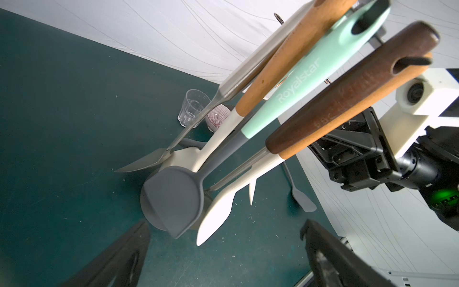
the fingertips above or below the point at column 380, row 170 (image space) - Below.
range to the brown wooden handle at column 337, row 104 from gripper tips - 102mm.
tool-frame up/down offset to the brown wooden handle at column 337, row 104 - Up 59mm.
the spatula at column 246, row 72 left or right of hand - Right.
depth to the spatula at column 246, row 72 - 141mm.
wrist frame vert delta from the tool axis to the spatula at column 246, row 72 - Up 73mm.
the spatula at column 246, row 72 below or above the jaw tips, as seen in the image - Above.
